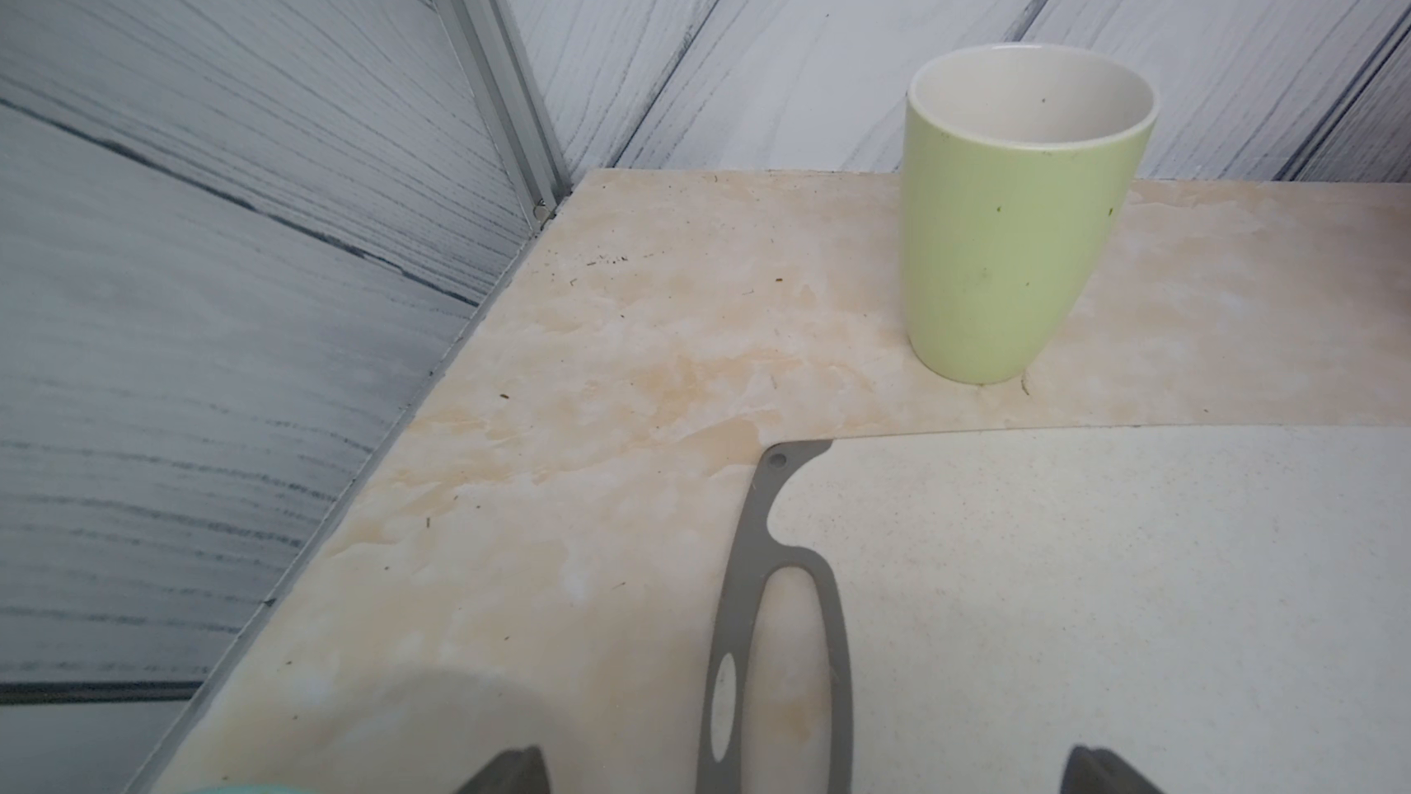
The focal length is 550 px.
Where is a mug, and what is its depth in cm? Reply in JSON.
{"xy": [1028, 120], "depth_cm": 20.8}
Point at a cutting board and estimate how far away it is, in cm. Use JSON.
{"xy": [1265, 608], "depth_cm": 17.6}
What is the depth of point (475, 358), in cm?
26.8
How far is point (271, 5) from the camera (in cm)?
23.8
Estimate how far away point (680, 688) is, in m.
0.170
